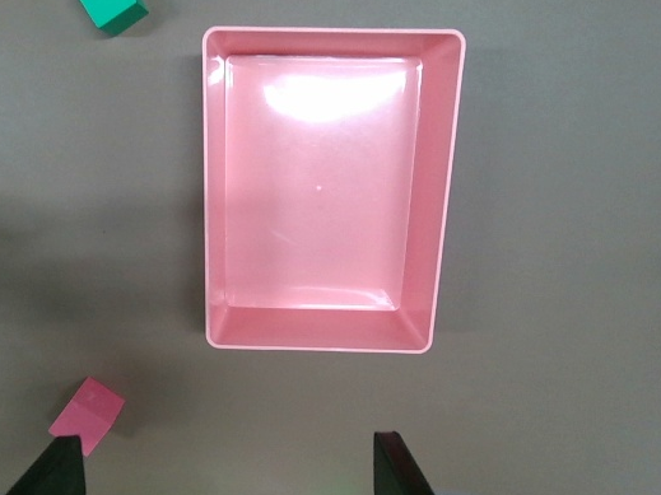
Please work out how wide the shallow pink plastic bin is.
9.6 inches

